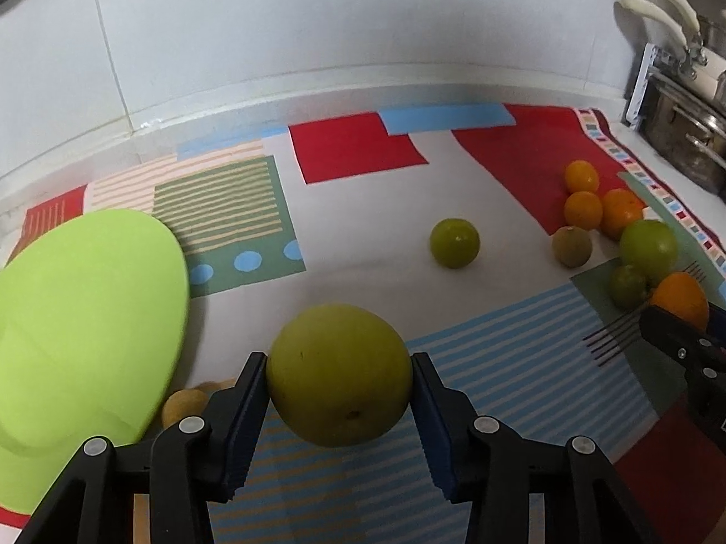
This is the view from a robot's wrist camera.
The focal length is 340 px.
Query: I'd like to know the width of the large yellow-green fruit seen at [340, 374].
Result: about 4.5 centimetres
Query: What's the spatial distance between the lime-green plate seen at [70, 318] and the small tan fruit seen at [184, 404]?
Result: about 12.4 centimetres
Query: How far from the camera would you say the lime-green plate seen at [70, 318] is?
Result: about 17.1 centimetres
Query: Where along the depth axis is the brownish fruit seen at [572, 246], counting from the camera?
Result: about 18.1 centimetres
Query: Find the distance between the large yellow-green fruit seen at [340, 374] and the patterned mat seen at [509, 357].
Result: about 10.6 centimetres
